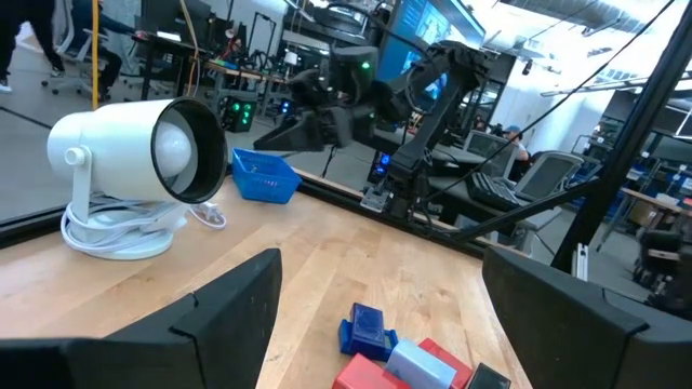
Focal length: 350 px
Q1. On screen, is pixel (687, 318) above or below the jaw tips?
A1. Below.

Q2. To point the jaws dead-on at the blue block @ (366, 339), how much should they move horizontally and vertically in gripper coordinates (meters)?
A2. Right 0.006 m / down 0.187 m.

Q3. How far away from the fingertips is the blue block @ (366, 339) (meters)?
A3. 0.254 m.

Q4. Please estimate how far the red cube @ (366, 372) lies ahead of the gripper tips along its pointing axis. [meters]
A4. 0.132 m.

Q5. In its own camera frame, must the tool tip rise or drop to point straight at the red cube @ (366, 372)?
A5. Down.

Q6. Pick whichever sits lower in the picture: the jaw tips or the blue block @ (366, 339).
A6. The blue block @ (366, 339).

